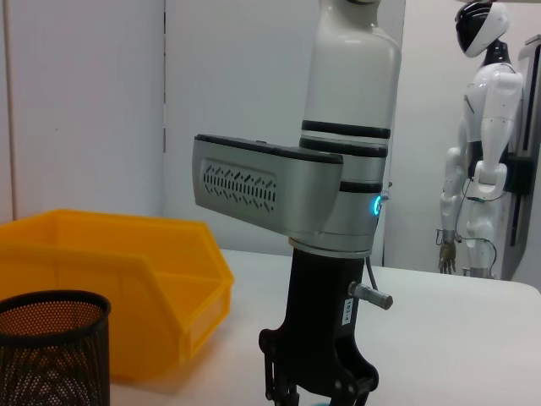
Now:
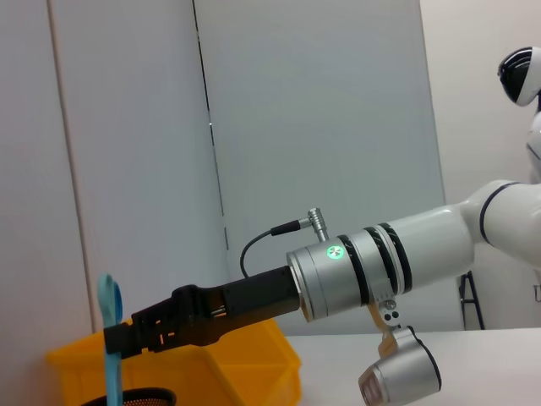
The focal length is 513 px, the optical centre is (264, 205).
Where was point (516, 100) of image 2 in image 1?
[465, 49]
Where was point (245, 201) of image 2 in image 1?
[191, 104]
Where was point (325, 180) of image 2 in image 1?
[278, 97]
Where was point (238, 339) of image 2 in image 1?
[173, 248]
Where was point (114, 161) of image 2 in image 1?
[54, 31]
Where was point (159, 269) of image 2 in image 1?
[91, 162]
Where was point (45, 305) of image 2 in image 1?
out of view
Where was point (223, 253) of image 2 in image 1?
[159, 155]
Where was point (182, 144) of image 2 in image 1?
[131, 27]
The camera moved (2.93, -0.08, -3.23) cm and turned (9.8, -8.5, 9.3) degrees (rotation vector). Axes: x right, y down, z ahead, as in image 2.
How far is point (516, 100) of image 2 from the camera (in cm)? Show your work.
Same point in image 1: (465, 49)
Lens distortion: small
Without the rotation = (465, 49) rotated by (-9.8, 8.5, -9.3) degrees = (525, 97)
Disparity in x = 525 - 516 = 9 px, too small to triangulate
Depth ~ 193.8 cm
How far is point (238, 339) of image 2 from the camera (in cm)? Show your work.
Same point in image 1: (173, 248)
Lens distortion: small
Without the rotation = (173, 248) rotated by (-9.8, 8.5, -9.3) degrees = (264, 345)
Disparity in x = 264 - 238 = 26 px
Pixels from centre = 264 - 264 = 0 px
Depth = (focal length * move right - pixels from centre * move ahead) / disparity = (513 * 2.93 - 0 * (-3.23)) / 26 = (1503.09 - 0) / 26 = 1503.09 / 26 = 57.8 cm
